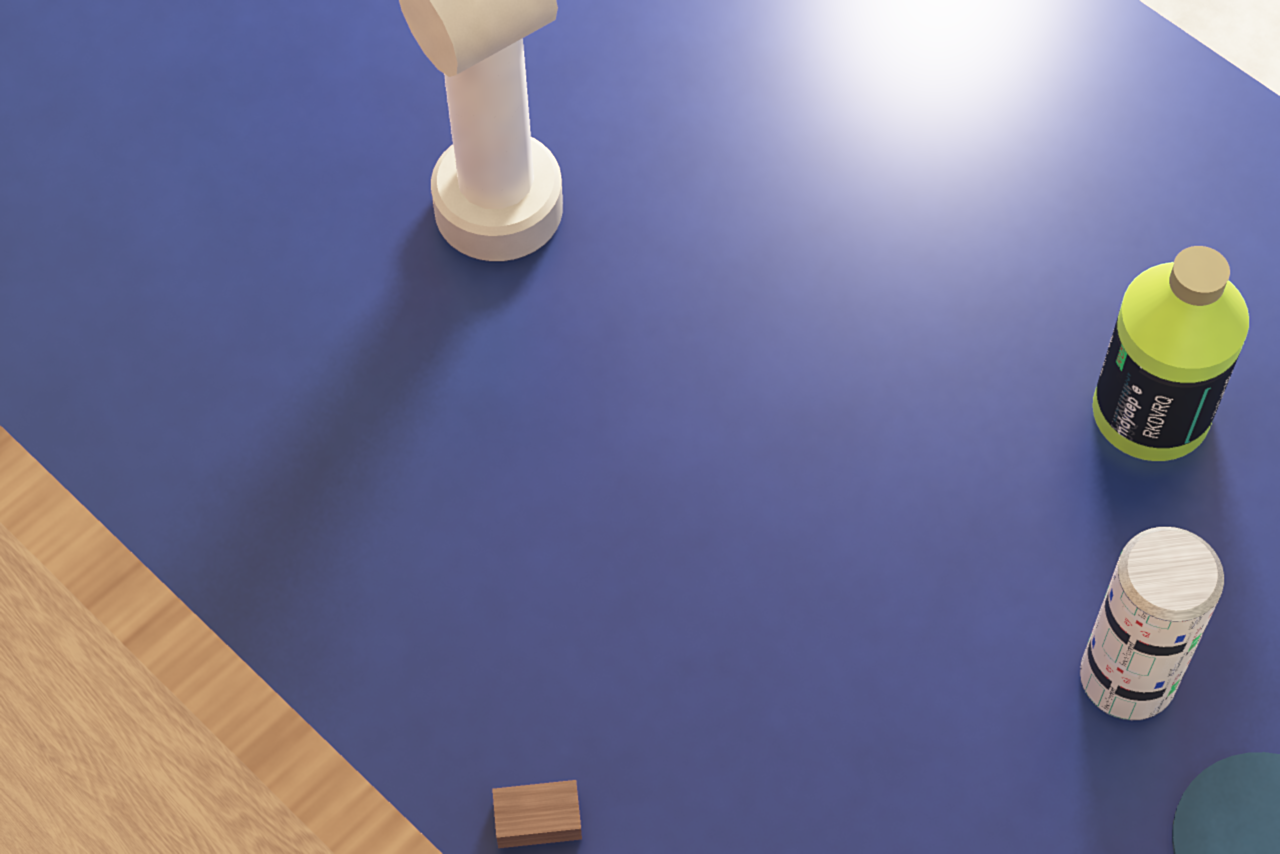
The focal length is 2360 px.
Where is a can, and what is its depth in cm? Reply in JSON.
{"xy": [1151, 622], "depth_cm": 118.5}
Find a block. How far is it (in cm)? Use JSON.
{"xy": [537, 814], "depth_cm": 124.9}
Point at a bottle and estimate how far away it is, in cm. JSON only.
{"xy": [1171, 356], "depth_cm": 128.2}
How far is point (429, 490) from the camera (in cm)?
136.6
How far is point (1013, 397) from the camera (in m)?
1.394
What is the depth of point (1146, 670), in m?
1.230
